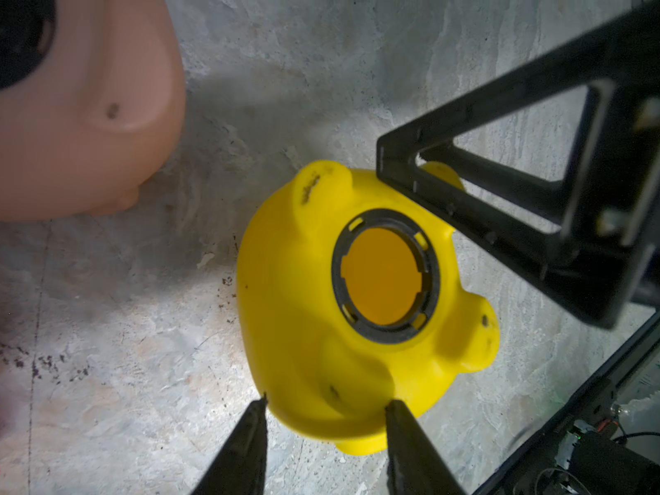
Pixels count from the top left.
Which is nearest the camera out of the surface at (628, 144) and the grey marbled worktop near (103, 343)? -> The surface at (628, 144).
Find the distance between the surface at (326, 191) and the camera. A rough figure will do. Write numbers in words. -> Ten centimetres.
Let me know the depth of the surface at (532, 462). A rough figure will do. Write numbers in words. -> Twenty-nine centimetres.
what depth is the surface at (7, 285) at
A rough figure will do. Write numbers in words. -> Thirteen centimetres.
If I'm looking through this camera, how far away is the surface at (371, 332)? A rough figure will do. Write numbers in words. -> Eleven centimetres.
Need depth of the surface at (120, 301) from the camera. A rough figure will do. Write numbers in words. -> Fourteen centimetres.
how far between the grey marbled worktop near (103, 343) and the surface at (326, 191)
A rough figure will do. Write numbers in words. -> Fourteen centimetres.
